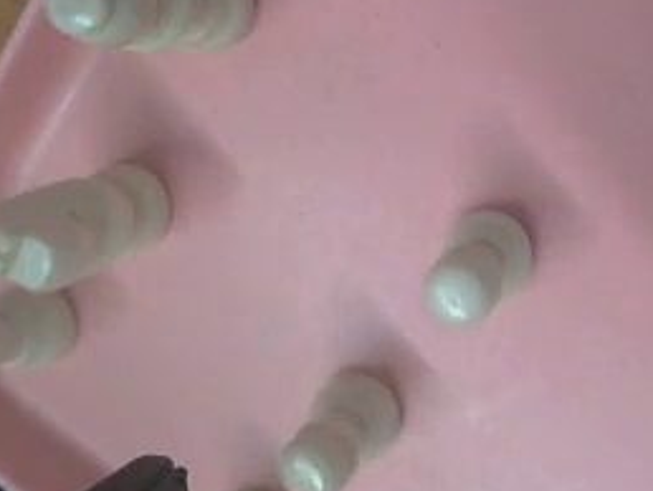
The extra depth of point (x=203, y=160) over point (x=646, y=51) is 3.3 cm.
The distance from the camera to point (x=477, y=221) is 17.0 cm.
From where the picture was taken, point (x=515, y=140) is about 16.6 cm away.
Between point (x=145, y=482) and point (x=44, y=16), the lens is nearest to point (x=145, y=482).
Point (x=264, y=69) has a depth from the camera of 17.9 cm.
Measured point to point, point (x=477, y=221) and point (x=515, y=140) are 1.6 cm apart.
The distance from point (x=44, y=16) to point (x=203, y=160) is 3.7 cm.
